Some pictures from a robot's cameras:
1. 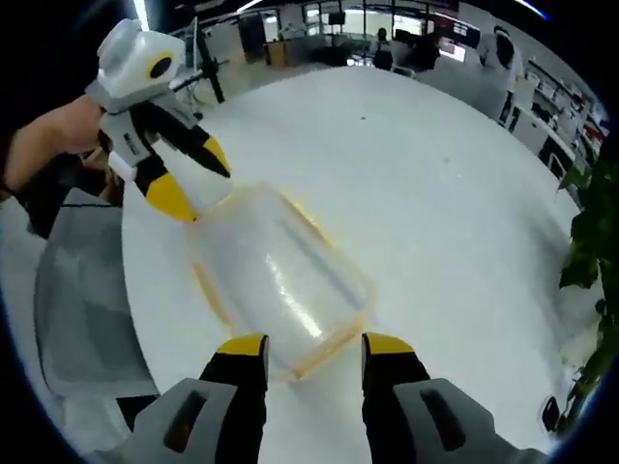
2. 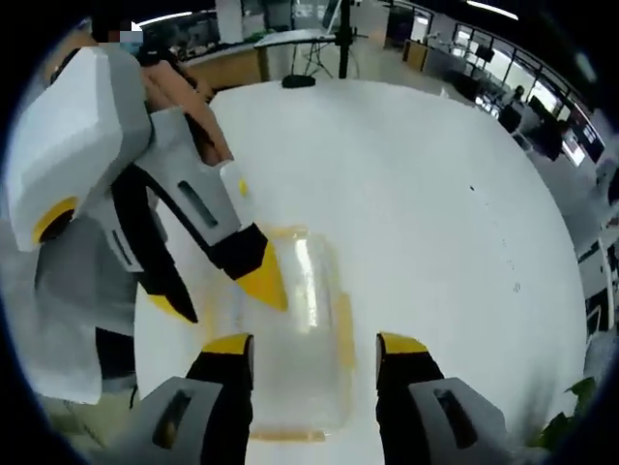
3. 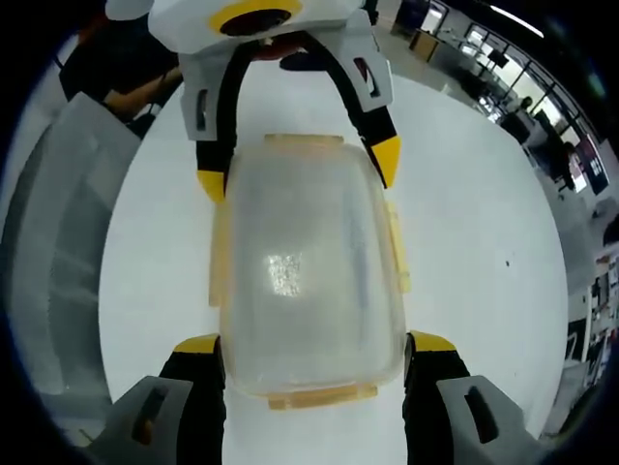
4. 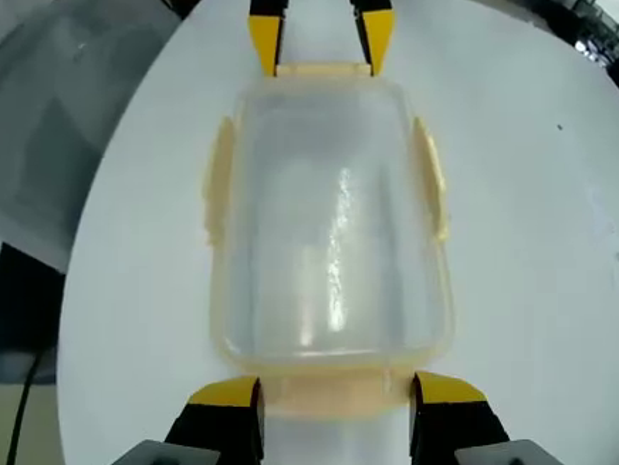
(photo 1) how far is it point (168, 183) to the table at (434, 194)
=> Roughly 13.5 in.
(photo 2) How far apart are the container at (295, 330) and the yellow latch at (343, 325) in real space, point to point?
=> Roughly 2.1 in in a straight line.
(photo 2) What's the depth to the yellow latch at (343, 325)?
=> Close to 8.2 in.
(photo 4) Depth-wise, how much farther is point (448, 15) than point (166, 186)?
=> About 7.6 in further away.
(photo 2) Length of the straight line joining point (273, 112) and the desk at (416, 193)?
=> That's roughly 14.0 in.
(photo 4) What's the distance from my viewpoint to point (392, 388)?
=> I'd say 4.1 in.
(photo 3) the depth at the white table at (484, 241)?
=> Roughly 8.9 in from the viewpoint.
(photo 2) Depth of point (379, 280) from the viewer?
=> 9.0 in.
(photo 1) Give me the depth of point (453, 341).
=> Around 6.7 in.
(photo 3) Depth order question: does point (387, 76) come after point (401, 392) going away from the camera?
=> no
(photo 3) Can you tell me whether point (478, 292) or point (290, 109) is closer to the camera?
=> Point (478, 292) is closest.
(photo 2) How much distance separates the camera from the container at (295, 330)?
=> The camera is 8.1 in from the container at (295, 330).
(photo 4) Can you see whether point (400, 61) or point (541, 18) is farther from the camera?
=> Point (541, 18) is deeper.
